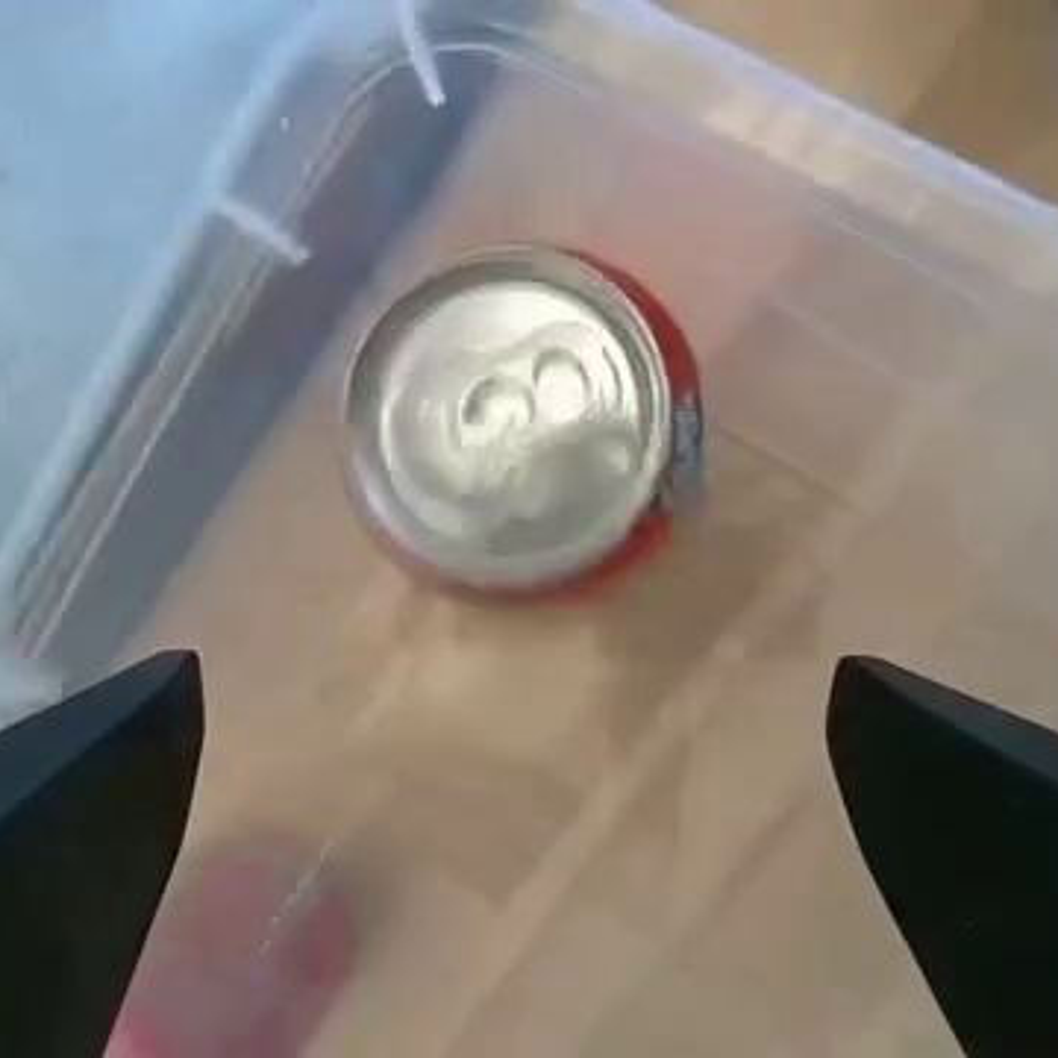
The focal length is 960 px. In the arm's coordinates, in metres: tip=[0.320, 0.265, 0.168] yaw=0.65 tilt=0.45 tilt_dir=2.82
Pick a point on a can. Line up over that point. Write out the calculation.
Can: pixel (524, 412)
Going straight down, the gripper lands at: (590, 614)
Gap right in the image ~ -0.002 m
Gap up in the image ~ 0.040 m
Image right, in the arm's axes = (cos(yaw), sin(yaw)) = (cos(0.65), sin(0.65)) = (0.796, 0.605)
Image up, in the arm's axes = (-sin(yaw), cos(yaw)) = (-0.605, 0.796)
Move = gap right * image right + gap up * image up = -0.002 * (0.796, 0.605) + 0.040 * (-0.605, 0.796) = (-0.026, 0.031) m
New position = tip + move = (0.320, 0.265) + (-0.026, 0.031) = (0.294, 0.296) m
Length of the move = sqrt((-0.026)**2 + 0.031**2) = 0.040 m
Lined up to begin with (within 0.02 m)? 0.040 >= 0.02, so no
